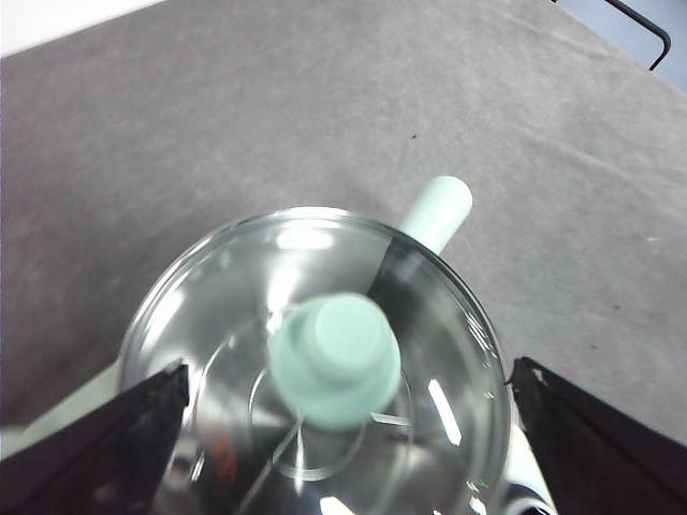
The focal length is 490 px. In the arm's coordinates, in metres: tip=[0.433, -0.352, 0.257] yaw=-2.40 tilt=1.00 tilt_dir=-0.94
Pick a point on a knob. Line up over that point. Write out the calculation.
Knob: at (335, 359)
Spot straight below the gripper: (318, 466)
Error right in the image ≈ -0.001 m
Error up in the image ≈ 0.020 m
Image right, in the arm's axes = (cos(yaw), sin(yaw)) = (cos(-2.40), sin(-2.40)) = (-0.737, -0.675)
Image up, in the arm's axes = (-sin(yaw), cos(yaw)) = (0.675, -0.737)
Move = error right × image right + error up × image up = -0.001 × (-0.737, -0.675) + 0.020 × (0.675, -0.737) = (0.014, -0.014) m
New position = tip + move = (0.433, -0.352) + (0.014, -0.014) = (0.447, -0.366) m
Distance to move = √(0.014² + (-0.014)²) = 0.01980 m
Already lined up (within 0.02 m)? 0.01980 < 0.02, so yes
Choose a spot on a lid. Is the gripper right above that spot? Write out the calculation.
Lid: at (312, 366)
Spot straight below the gripper: (318, 466)
Error right in the image ≈ -0.009 m
Error up in the image ≈ 0.020 m
Image right, in the arm's axes = (cos(yaw), sin(yaw)) = (cos(-2.40), sin(-2.40)) = (-0.737, -0.675)
Image up, in the arm's axes = (-sin(yaw), cos(yaw)) = (0.675, -0.737)
Move = error right × image right + error up × image up = -0.009 × (-0.737, -0.675) + 0.020 × (0.675, -0.737) = (0.020, -0.009) m
New position = tip + move = (0.433, -0.352) + (0.020, -0.009) = (0.453, -0.361) m
Distance to move = √(0.020² + (-0.009)²) = 0.022 m
Lined up (within 0.02 m)? 0.022 ≥ 0.02, so no
